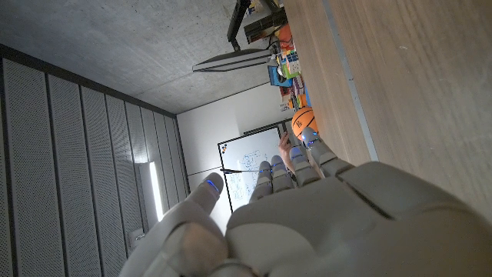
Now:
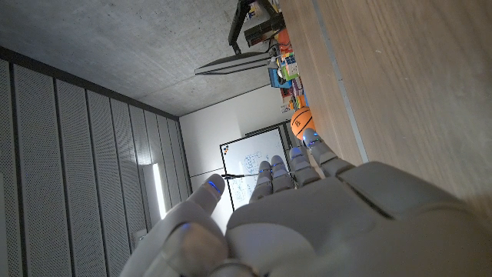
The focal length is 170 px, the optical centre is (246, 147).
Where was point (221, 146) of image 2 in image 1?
[220, 145]
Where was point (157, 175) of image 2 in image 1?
[154, 174]
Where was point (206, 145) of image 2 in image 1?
[204, 144]
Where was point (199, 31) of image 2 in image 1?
[197, 27]
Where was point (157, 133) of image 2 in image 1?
[154, 131]
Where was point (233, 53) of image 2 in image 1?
[232, 50]
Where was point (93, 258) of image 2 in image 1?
[87, 259]
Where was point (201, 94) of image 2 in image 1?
[198, 91]
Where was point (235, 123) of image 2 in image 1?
[234, 121]
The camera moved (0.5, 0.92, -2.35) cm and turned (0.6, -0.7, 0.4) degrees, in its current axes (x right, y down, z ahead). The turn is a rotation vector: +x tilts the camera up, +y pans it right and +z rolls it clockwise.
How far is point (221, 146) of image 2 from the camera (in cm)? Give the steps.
In image 1: (220, 145)
Lens distortion: small
Without the rotation = (220, 145) rotated by (-0.6, 0.7, -0.4) degrees = (222, 147)
Parallax in x = 222 - 221 = 1 px, too small to triangulate
Estimated depth ≈ 226.0 cm
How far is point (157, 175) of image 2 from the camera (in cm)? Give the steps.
In image 1: (154, 174)
Lens distortion: small
Without the rotation = (154, 174) rotated by (-0.6, 0.7, -0.4) degrees = (157, 176)
Parallax in y = 176 - 175 = 1 px, too small to triangulate
Estimated depth ≈ 183.8 cm
